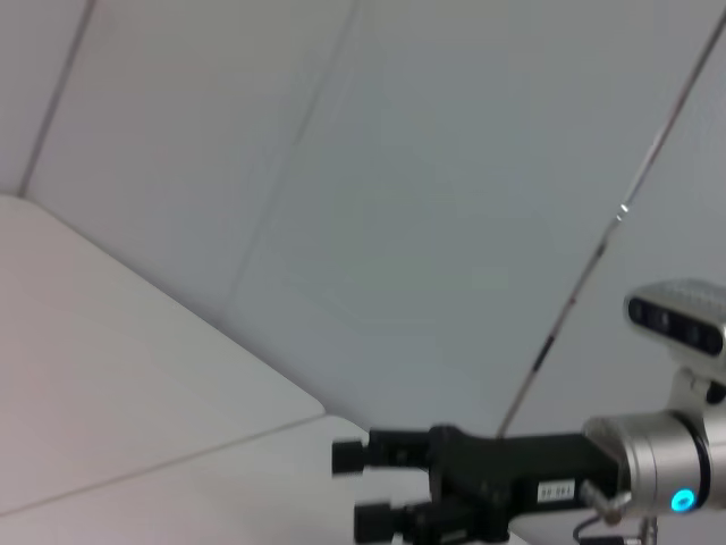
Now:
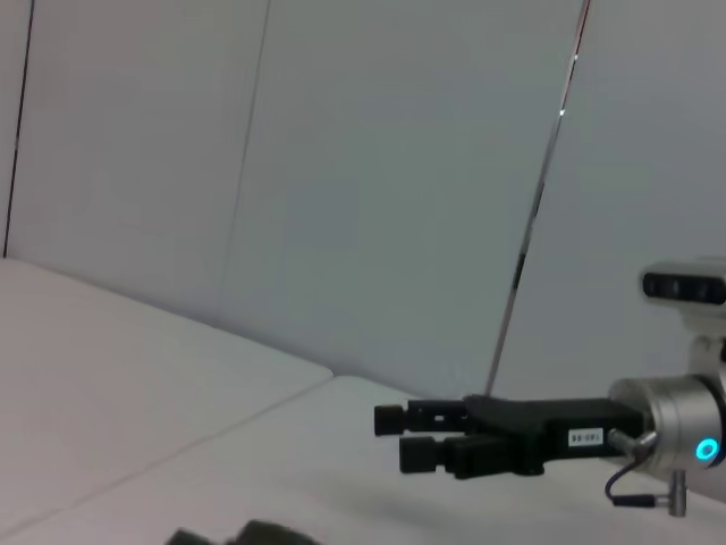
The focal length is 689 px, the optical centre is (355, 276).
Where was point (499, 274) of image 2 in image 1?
[521, 352]
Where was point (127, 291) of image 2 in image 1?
[136, 266]
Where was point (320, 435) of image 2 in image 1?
[297, 477]
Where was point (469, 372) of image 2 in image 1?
hidden
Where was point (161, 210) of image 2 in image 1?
[192, 195]
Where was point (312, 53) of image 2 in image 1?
[386, 79]
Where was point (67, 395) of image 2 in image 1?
[48, 370]
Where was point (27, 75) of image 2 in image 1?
[93, 25]
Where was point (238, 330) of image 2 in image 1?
[237, 337]
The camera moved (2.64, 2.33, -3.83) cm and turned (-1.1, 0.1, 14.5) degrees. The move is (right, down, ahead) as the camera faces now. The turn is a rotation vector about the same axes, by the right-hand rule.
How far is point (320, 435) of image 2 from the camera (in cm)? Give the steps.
In image 1: (297, 477)
Lens distortion: small
Without the rotation = (297, 477) rotated by (1.1, -0.1, -14.5) degrees = (346, 471)
Parallax in y = 471 - 435 = 36 px
Pixels from centre = 471 - 276 = 195 px
Depth = (focal length * move down - pixels from centre * move ahead) / parallax = (689 * 2.33 - 195 * (-3.83)) / 36 = (1605.37 - (-746.85)) / 36 = 2352.22 / 36 = 65.3 cm
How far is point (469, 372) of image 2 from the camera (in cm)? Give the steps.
In image 1: hidden, so can't triangulate
Depth by eye ~ 80.5 cm
